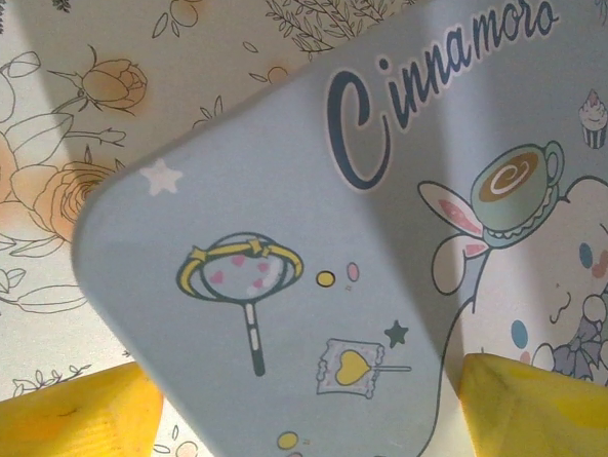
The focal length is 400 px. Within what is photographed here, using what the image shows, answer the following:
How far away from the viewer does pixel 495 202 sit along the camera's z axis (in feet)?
0.315

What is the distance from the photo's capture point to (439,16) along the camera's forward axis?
8.8 cm

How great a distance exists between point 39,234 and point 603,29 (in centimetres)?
17.8

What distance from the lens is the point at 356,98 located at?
0.258ft

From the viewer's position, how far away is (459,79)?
0.090 m

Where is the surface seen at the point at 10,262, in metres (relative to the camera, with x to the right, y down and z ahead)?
(-0.087, 0.010, 0.116)

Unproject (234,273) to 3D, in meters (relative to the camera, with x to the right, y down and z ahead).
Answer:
(-0.012, 0.008, 0.069)

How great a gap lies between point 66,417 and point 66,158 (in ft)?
0.277

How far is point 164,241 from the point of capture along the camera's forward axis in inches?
2.56

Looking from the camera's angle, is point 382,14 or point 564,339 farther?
point 382,14

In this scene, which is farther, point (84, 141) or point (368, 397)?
point (84, 141)

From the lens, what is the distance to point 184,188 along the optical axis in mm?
66

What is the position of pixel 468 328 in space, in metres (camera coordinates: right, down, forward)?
(0.038, 0.023, 0.092)

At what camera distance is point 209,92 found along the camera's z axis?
0.143 meters

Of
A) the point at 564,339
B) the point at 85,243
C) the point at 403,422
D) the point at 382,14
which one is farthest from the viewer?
the point at 382,14

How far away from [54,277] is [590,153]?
16.2 cm

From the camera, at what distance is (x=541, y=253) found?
0.104 metres

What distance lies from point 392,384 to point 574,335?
6.2 centimetres

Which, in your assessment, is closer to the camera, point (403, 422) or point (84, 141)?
point (403, 422)

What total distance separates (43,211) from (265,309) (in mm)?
89

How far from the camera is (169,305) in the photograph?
0.216ft

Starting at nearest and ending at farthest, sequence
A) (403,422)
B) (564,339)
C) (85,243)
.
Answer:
(85,243)
(403,422)
(564,339)
